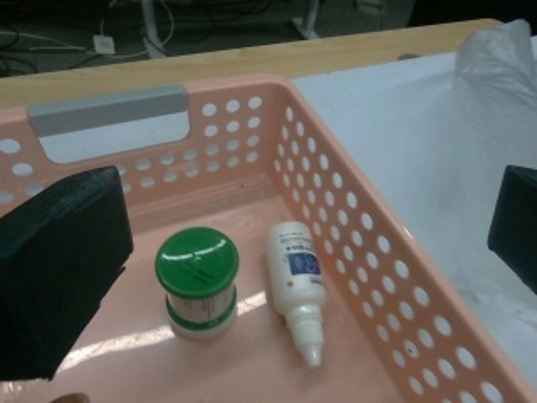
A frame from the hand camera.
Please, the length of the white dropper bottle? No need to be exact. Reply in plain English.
82 mm.
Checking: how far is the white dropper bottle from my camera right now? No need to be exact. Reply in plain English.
Its depth is about 201 mm.
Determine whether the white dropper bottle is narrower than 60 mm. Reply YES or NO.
YES
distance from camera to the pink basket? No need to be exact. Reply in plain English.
About 190 mm from the camera.
